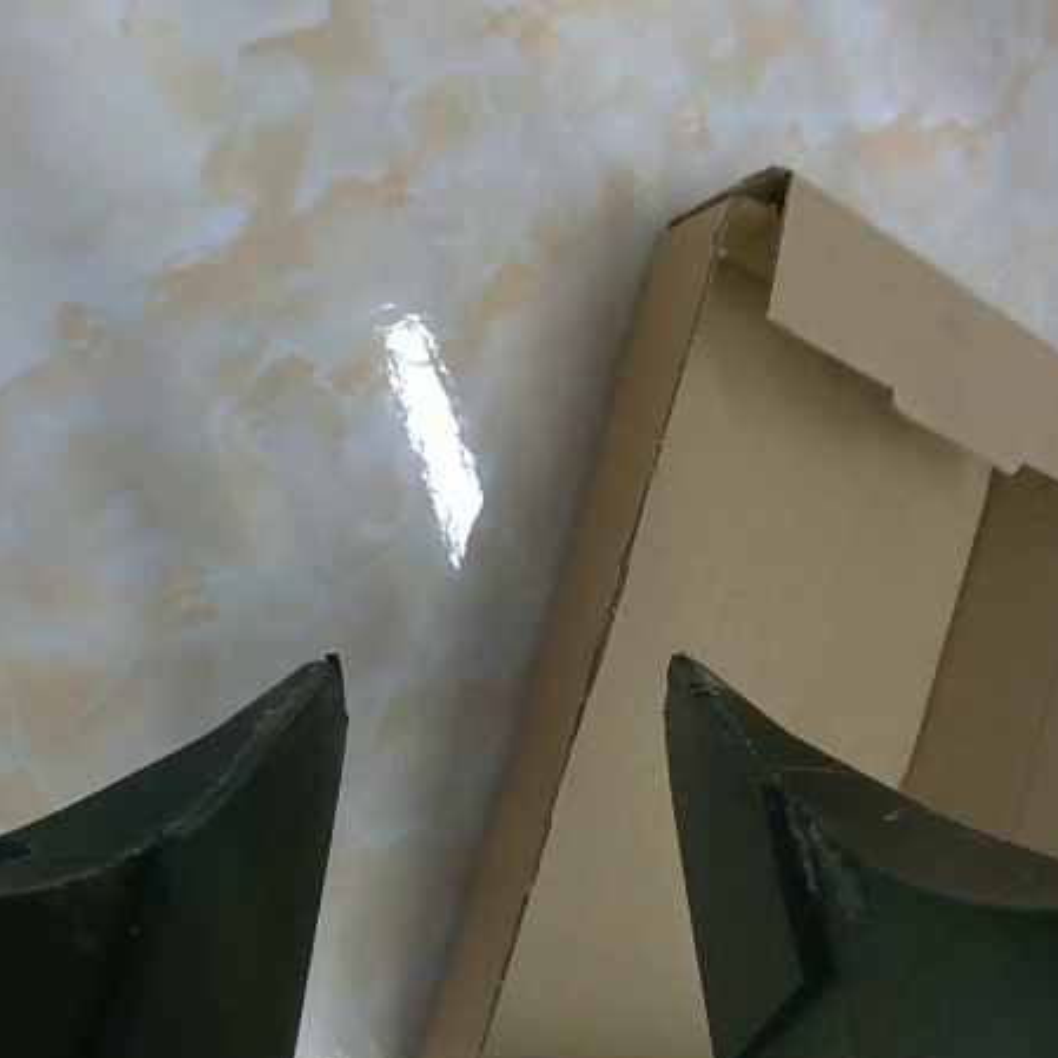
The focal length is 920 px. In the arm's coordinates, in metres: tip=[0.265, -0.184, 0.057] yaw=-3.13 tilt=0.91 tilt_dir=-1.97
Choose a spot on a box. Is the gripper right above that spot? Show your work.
Box: at (847, 507)
Spot straight below the gripper: (407, 649)
Gap right in the image ~ 0.121 m
Gap up in the image ~ 0.028 m
Image right, in the arm's axes = (cos(yaw), sin(yaw)) = (cos(-3.13), sin(-3.13)) = (-1.000, -0.012)
Image up, in the arm's axes = (-sin(yaw), cos(yaw)) = (0.012, -1.000)
Move = gap right * image right + gap up * image up = 0.121 * (-1.000, -0.012) + 0.028 * (0.012, -1.000) = (-0.121, -0.029) m
New position = tip + move = (0.265, -0.184) + (-0.121, -0.029) = (0.144, -0.213) m
Distance to move = sqrt((-0.121)**2 + (-0.029)**2) = 0.124 m
Lined up (within 0.02 m)? 0.124 >= 0.02, so no
